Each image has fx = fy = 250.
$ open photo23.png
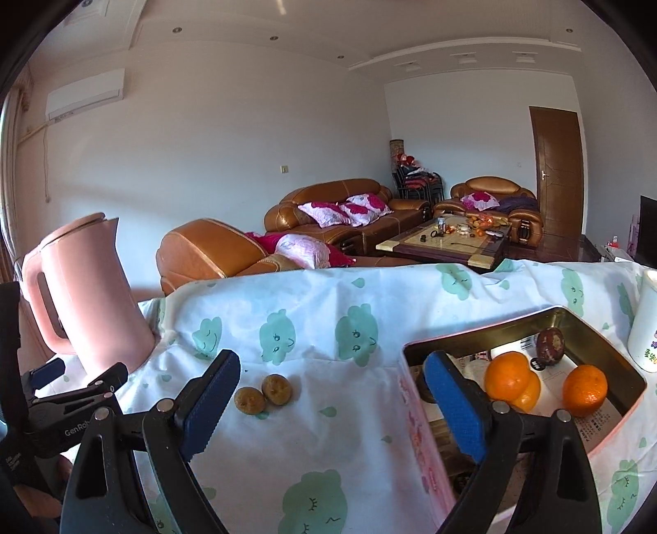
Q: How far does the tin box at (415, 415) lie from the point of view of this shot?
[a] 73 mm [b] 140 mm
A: [b] 140 mm
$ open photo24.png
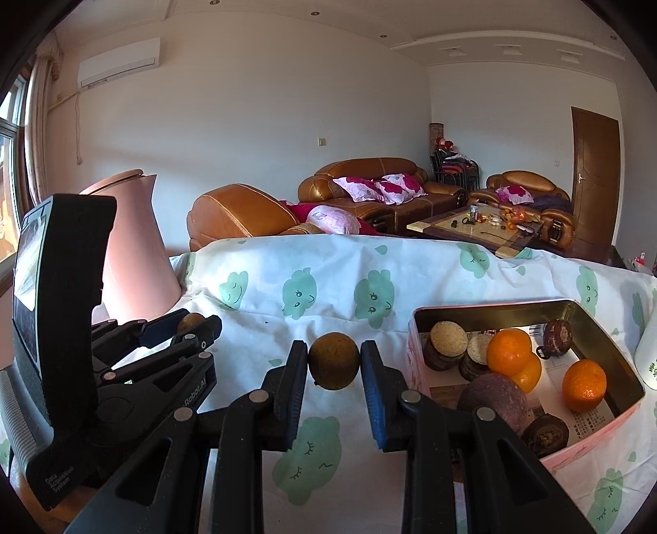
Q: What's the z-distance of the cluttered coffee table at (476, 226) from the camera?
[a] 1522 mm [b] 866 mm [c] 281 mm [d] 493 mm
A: [a] 1522 mm
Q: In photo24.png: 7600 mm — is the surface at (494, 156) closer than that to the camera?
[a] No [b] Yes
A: [b] Yes
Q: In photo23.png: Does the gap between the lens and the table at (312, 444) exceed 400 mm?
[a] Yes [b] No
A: [b] No
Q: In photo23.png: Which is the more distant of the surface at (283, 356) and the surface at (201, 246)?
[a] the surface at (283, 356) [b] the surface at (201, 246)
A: [b] the surface at (201, 246)
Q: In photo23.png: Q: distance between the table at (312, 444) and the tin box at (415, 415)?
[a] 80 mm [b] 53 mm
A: [a] 80 mm
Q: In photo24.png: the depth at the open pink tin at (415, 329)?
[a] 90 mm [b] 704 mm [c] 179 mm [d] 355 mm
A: [c] 179 mm
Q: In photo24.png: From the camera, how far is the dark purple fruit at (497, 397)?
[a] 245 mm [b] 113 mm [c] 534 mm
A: [b] 113 mm
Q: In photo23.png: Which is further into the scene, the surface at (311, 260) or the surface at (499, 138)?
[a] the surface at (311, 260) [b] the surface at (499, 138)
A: [b] the surface at (499, 138)
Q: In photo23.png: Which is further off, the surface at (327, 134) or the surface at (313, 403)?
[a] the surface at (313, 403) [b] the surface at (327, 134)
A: [b] the surface at (327, 134)
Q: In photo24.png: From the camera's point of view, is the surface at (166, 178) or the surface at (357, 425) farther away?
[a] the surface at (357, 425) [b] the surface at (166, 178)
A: [b] the surface at (166, 178)
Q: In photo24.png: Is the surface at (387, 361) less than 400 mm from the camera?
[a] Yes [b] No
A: [a] Yes
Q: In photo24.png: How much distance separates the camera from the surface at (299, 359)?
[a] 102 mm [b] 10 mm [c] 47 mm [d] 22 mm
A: [a] 102 mm
